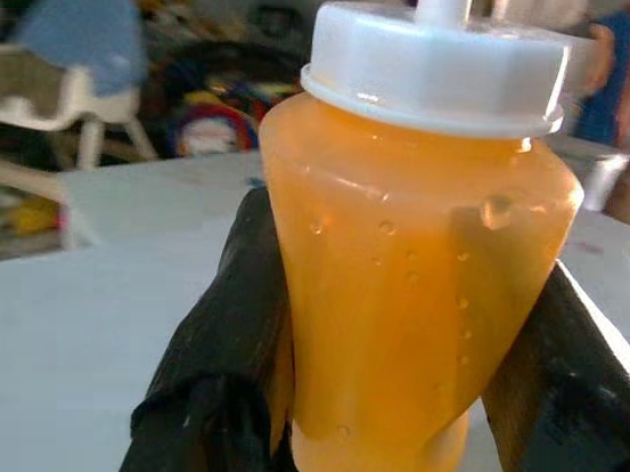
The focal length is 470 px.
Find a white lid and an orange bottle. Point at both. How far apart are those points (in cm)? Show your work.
White lid: at (428, 68), depth ≈ 5.5 cm
Orange bottle: at (400, 287), depth ≈ 5.7 cm
Difference in the image plane ≈ 2.6 cm
Depth difference = 5.7 - 5.5 = 0.2 cm
Total distance = √(difference in the image plane² + depth difference²) = √(2.6² + 0.2²) = 2.6 cm
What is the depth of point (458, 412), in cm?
7.0
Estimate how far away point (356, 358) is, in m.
0.06
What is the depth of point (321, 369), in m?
0.07
